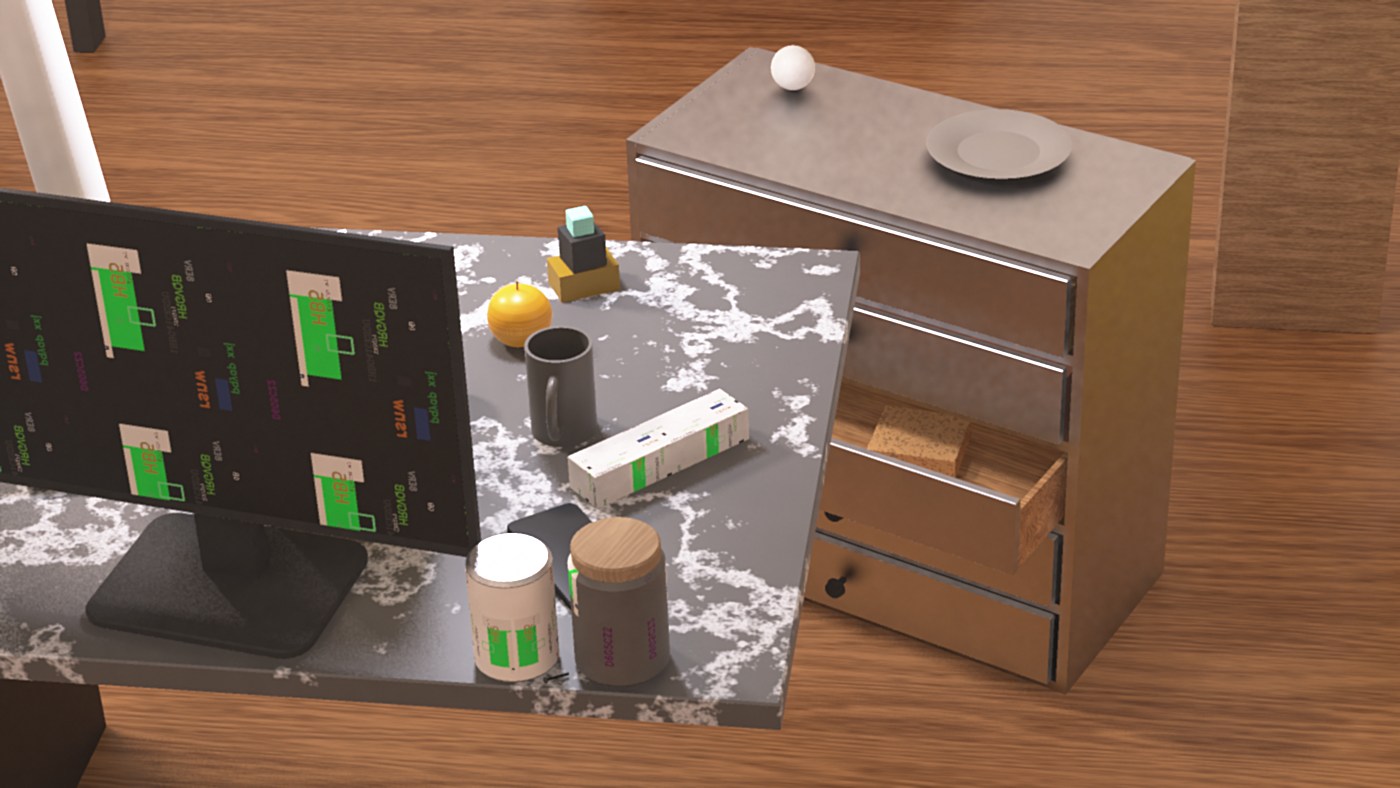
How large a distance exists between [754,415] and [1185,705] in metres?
1.034

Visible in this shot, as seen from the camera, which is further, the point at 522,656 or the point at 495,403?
the point at 495,403

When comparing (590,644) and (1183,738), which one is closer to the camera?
(590,644)

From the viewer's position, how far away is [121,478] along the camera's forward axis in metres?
2.433

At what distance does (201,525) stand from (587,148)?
238.0 cm

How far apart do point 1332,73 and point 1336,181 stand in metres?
0.179

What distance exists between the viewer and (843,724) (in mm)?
3452

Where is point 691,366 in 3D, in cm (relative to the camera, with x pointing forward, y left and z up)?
(275.7, 0.9, 2.8)

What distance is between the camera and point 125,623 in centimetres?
241.8

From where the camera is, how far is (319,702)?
11.550 ft

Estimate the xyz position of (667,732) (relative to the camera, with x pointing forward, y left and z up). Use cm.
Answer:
(345.0, 4.1, -42.8)

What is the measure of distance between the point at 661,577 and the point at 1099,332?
3.538 feet

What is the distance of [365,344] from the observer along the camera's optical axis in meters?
2.267

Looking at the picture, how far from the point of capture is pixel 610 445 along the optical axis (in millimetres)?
2579

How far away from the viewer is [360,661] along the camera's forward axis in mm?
2379

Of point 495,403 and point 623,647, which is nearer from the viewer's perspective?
point 623,647

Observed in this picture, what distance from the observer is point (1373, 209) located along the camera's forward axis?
4.053 meters
